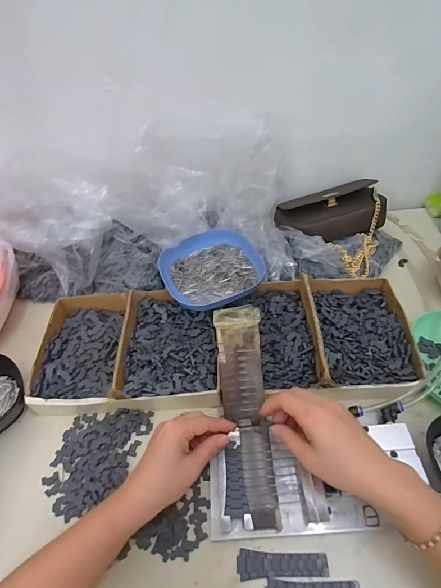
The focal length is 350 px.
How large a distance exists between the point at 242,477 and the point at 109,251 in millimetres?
375

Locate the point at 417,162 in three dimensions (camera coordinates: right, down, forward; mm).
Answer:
(343, -229, 609)

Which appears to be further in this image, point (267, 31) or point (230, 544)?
point (267, 31)

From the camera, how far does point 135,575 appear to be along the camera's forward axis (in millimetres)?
346

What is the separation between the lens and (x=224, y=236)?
557mm

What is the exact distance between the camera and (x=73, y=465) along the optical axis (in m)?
0.412

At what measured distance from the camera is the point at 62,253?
58.0cm

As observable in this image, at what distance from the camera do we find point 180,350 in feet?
1.501

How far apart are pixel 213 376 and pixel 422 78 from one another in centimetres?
55.7

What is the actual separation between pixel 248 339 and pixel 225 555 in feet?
0.710

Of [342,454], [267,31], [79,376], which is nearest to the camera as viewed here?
[342,454]

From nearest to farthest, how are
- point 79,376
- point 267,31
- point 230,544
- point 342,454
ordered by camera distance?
point 342,454
point 230,544
point 79,376
point 267,31

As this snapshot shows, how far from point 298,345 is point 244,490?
0.580ft

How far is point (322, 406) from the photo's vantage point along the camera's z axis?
1.046 feet

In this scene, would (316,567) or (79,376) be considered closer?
(316,567)

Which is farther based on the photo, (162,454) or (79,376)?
(79,376)

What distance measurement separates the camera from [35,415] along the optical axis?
0.459 m

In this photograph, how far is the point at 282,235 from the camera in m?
0.555

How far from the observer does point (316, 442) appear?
31.4cm

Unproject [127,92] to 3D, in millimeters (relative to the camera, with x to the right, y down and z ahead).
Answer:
(-191, -413, 724)

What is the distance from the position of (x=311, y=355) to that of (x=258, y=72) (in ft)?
1.558

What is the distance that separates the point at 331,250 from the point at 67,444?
1.468 feet

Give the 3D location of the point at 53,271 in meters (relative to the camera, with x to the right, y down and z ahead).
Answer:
(-0.276, -0.037, 0.586)
